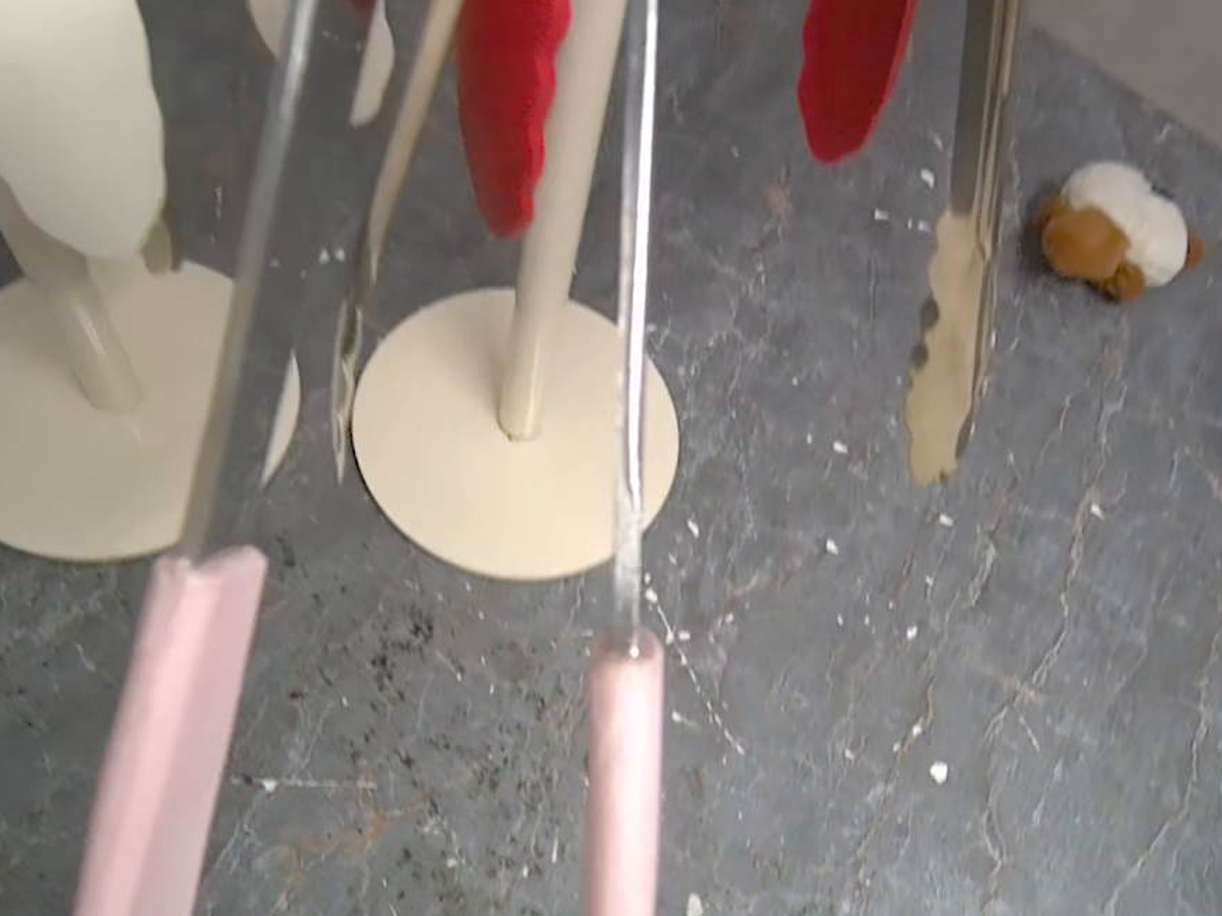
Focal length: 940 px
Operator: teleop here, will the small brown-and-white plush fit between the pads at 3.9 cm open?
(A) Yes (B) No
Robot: B
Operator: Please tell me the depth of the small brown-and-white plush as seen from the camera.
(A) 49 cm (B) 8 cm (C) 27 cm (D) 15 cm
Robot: A
